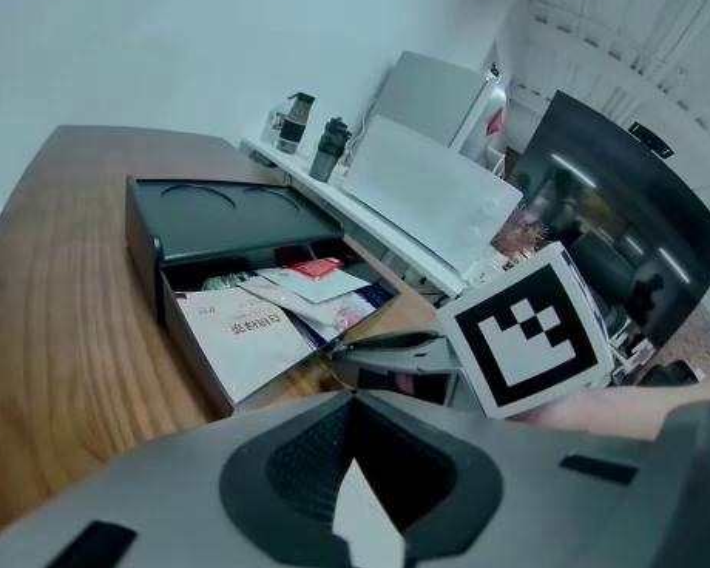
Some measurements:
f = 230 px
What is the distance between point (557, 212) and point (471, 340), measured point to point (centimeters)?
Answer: 123.1 cm
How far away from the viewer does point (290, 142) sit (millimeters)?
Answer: 827 mm
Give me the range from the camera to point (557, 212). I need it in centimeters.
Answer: 87.1 cm
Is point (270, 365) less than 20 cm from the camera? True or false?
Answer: True
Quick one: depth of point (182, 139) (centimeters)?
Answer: 55.3 cm
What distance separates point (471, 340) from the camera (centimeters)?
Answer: 10.6 cm
